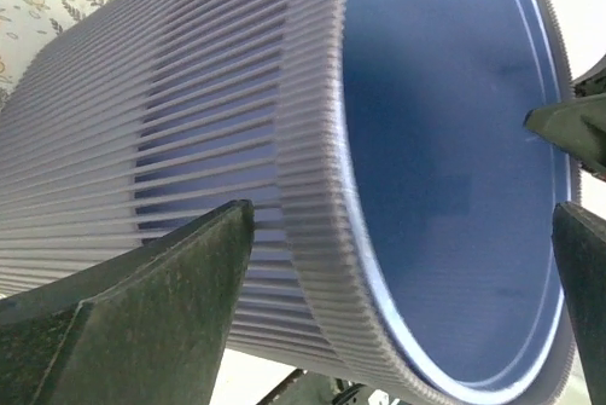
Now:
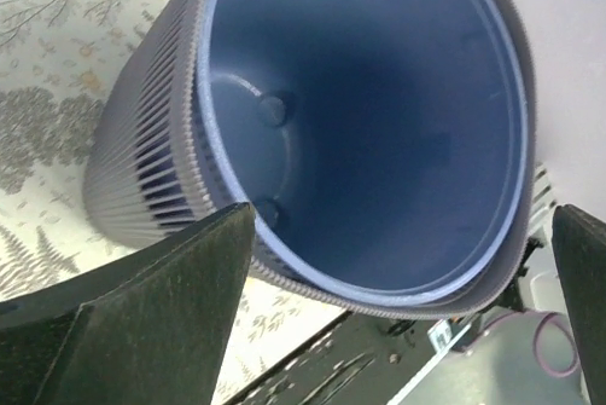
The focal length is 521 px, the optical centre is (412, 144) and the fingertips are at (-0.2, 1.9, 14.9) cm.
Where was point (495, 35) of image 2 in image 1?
[542, 71]
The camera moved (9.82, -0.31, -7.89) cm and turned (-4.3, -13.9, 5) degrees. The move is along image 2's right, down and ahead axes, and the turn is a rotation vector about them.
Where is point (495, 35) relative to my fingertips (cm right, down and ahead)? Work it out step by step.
Match in image 1: (542, 71)
Lens distortion: small
Corrected for the turn = (542, 71) rotated by (4.3, 13.9, -5) degrees = (681, 3)
Shift in x = 681 - 495 = 186 px
Pixels from centre = 681 - 412 = 269 px
Depth = (focal length × move right - pixels from centre × move ahead) / shift = (521 × 9.82 - 269 × (-7.89)) / 186 = (5116.22 - (-2122.41)) / 186 = 7238.63 / 186 = 38.9 cm
Right of the camera = (x - centre x) × depth / focal length = (495 - 412) × 38.9 / 521 = 6.2 cm
Down from the camera = (y - centre y) × depth / focal length = (35 - 144) × 38.9 / 521 = -8.1 cm
From the fingertips = (right, down, depth) - fingertips = (6.2, -8.1, 38.9) - (-0.2, 1.9, 14.9) = (6.4, -10.0, 24.0) cm
Would the fingertips close on that exact spot? no
